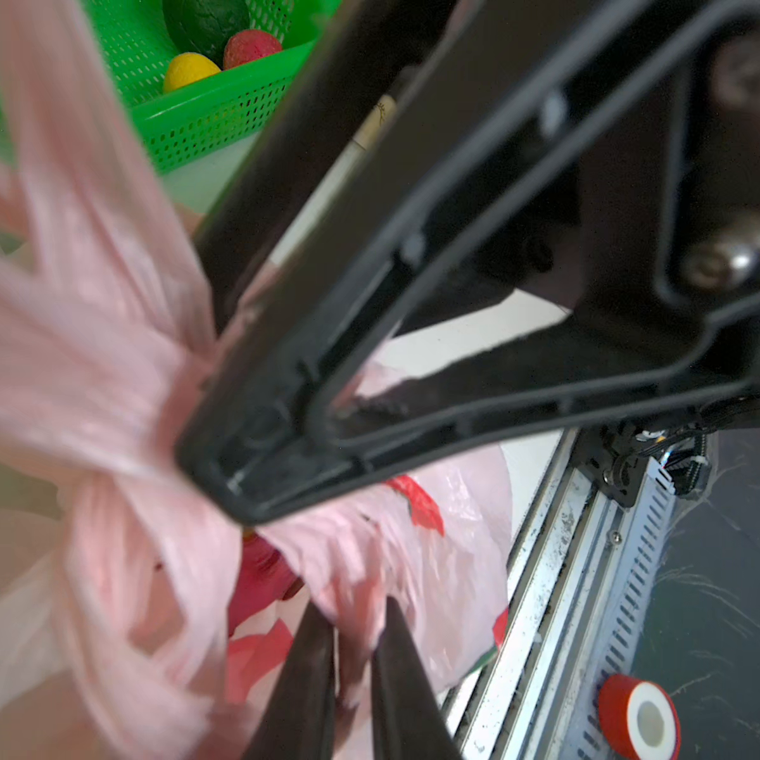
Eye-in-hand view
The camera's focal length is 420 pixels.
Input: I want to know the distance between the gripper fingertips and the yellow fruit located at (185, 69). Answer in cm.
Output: 36.1 centimetres
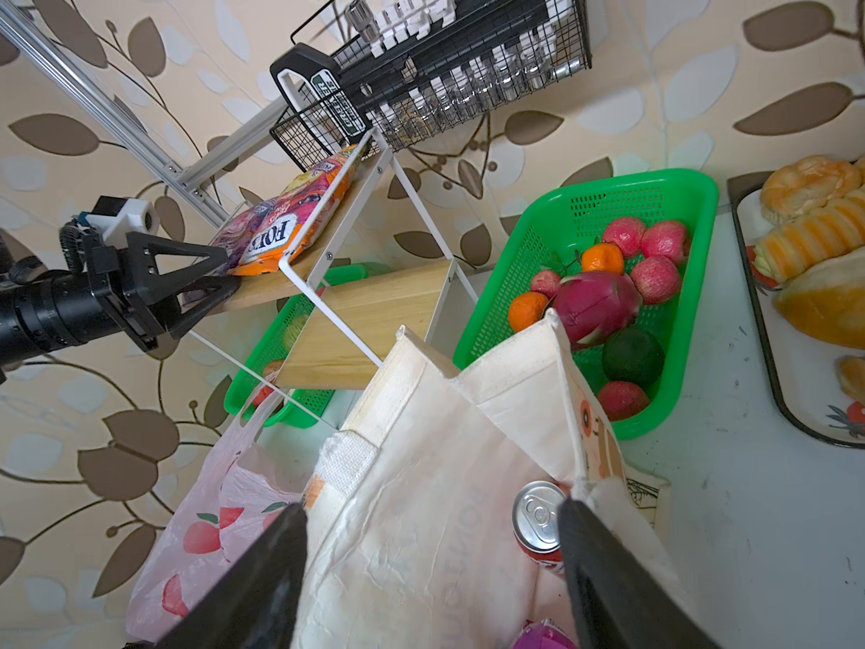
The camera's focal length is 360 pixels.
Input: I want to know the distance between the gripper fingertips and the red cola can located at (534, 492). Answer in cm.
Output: 27.2 centimetres
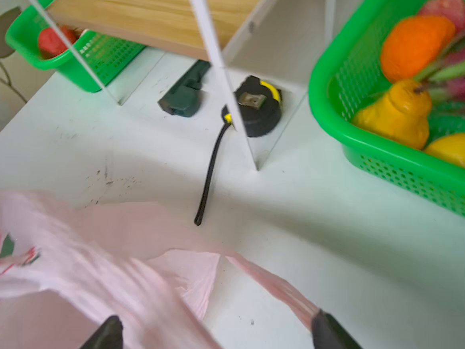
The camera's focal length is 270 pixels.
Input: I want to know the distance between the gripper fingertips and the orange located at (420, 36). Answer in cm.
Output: 31.9 centimetres
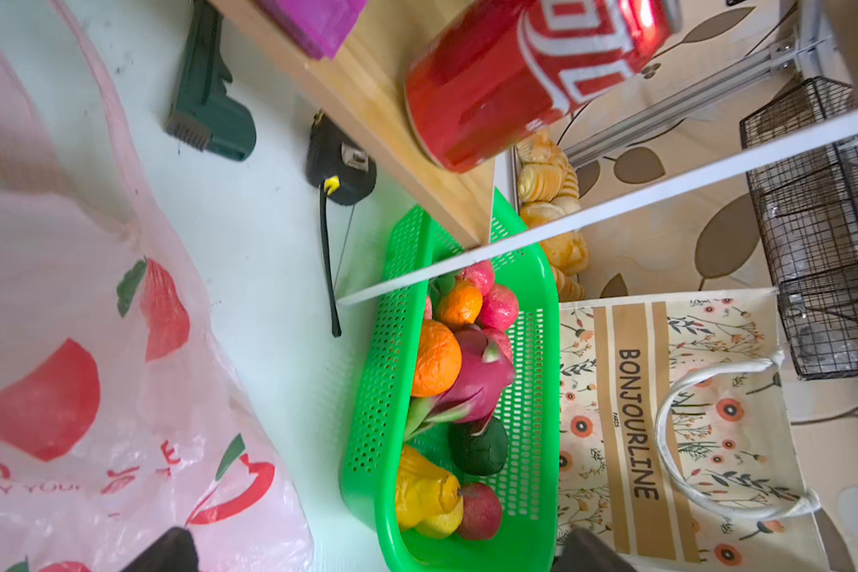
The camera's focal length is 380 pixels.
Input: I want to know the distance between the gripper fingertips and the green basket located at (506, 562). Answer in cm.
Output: 34.1 centimetres
